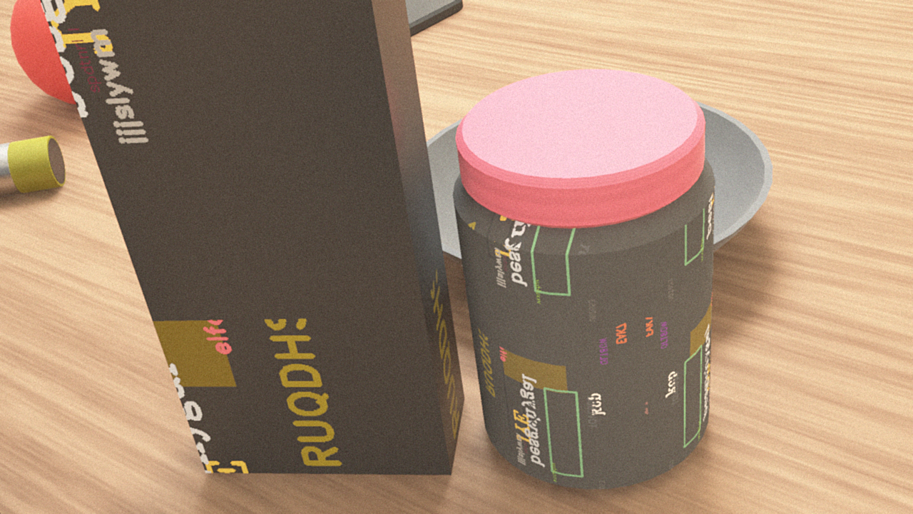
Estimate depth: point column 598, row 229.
roughly 27.0 cm
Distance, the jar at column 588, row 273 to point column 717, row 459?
roughly 9.5 cm
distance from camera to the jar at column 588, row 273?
roughly 27.3 cm
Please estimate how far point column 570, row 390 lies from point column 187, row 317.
roughly 11.5 cm
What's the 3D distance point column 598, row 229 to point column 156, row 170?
roughly 11.9 cm
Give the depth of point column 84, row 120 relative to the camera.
roughly 27.7 cm
